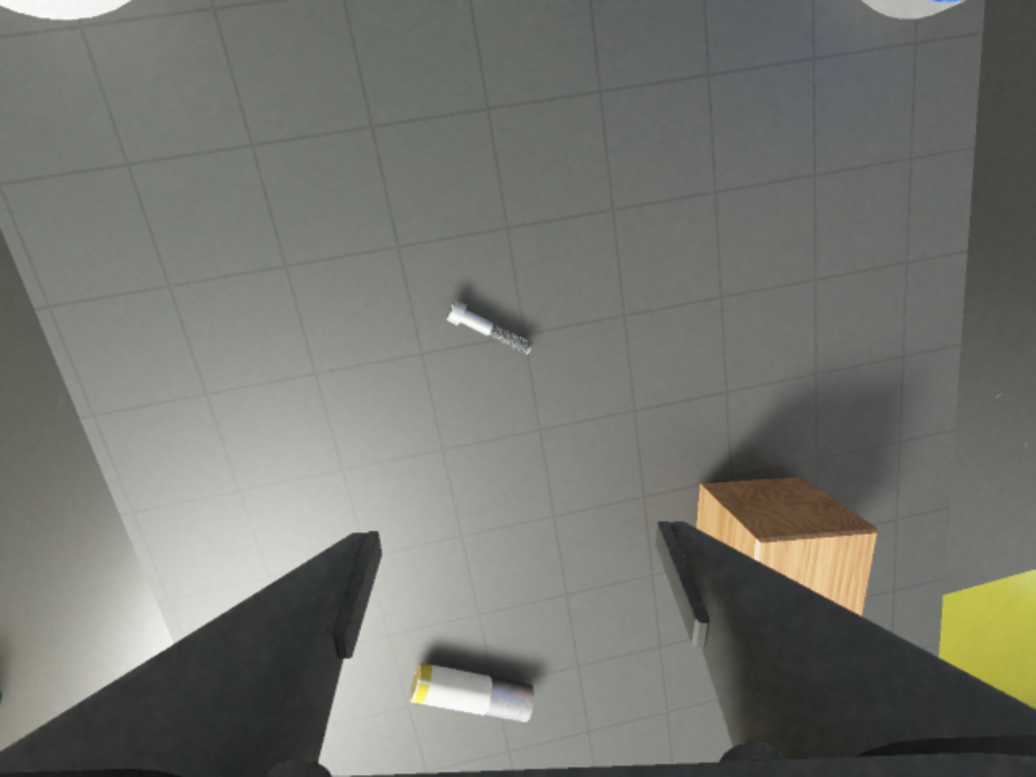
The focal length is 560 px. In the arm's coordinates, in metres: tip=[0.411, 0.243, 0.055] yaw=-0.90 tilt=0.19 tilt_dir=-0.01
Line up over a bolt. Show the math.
Bolt: at (486, 327)
Where the gripper would land: (478, 378)
Gap right in the picture ≈ 0.003 m
Gap up in the picture ≈ 0.020 m
Picture right, in the arm's axes = (cos(yaw), sin(yaw)) = (cos(-0.90), sin(-0.90)) = (0.622, -0.783)
Picture up, in the arm's axes = (-sin(yaw), cos(yaw)) = (0.783, 0.622)
Move = gap right × picture right + gap up × picture up = 0.003 × (0.622, -0.783) + 0.020 × (0.783, 0.622) = (0.018, 0.010) m
New position = tip + move = (0.411, 0.243) + (0.018, 0.010) = (0.429, 0.253) m
Length of the move = √(0.018² + 0.010²) = 0.021 m
Lined up already (within 0.02 m)? 0.021 ≥ 0.02, so no
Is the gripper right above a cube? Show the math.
Cube: at (793, 533)
Where the gripper would land: (478, 378)
Gap right in the picture ≈ 0.102 m
Gap up in the picture ≈ -0.050 m
Picture right, in the arm's axes = (cos(yaw), sin(yaw)) = (cos(-0.90), sin(-0.90)) = (0.622, -0.783)
Picture up, in the arm's axes = (-sin(yaw), cos(yaw)) = (0.783, 0.622)
Move = gap right × picture right + gap up × picture up = 0.102 × (0.622, -0.783) + (-0.050) × (0.783, 0.622) = (0.024, -0.111) m
New position = tip + move = (0.411, 0.243) + (0.024, -0.111) = (0.435, 0.132) m
Length of the move = √(0.024² + (-0.111)²) = 0.114 m
Lined up (within 0.02 m)? 0.114 ≥ 0.02, so no
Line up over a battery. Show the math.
Battery: at (471, 693)
Where the gripper would land: (478, 378)
Gap right in the picture ≈ -0.010 m
Gap up in the picture ≈ -0.129 m
Picture right, in the arm's axes = (cos(yaw), sin(yaw)) = (cos(-0.90), sin(-0.90)) = (0.622, -0.783)
Picture up, in the arm's axes = (-sin(yaw), cos(yaw)) = (0.783, 0.622)
Move = gap right × picture right + gap up × picture up = -0.010 × (0.622, -0.783) + (-0.129) × (0.783, 0.622) = (-0.107, -0.072) m
New position = tip + move = (0.411, 0.243) + (-0.107, -0.072) = (0.304, 0.171) m
Length of the move = √((-0.107)² + (-0.072)²) = 0.129 m
Lined up already (within 0.02 m)? 0.129 ≥ 0.02, so no
